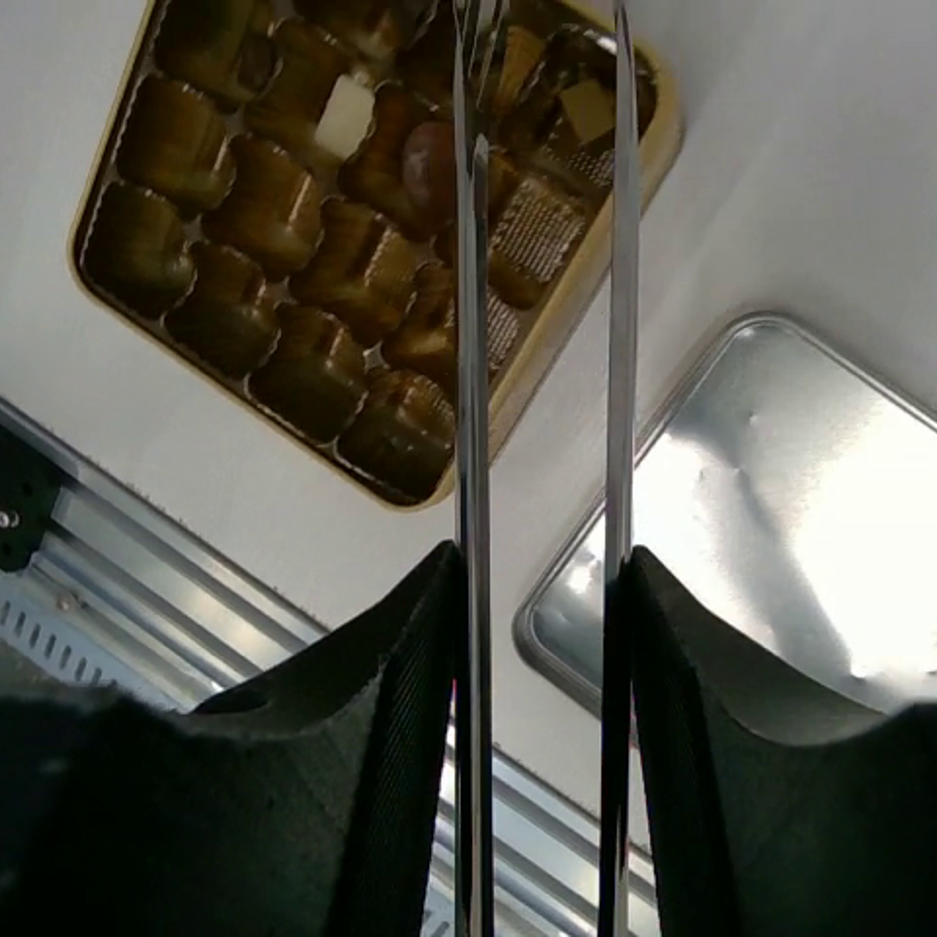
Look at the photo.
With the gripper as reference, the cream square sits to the left.
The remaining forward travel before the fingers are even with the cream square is 206mm.
